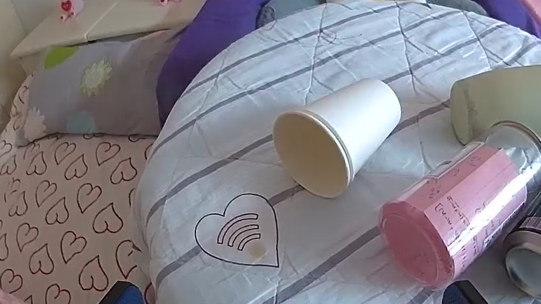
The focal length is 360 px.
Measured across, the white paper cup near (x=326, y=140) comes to 6cm.
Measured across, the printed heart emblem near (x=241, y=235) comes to 6cm.
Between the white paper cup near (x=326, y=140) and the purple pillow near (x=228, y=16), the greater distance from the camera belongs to the purple pillow.
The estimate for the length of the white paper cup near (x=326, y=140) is 10cm.
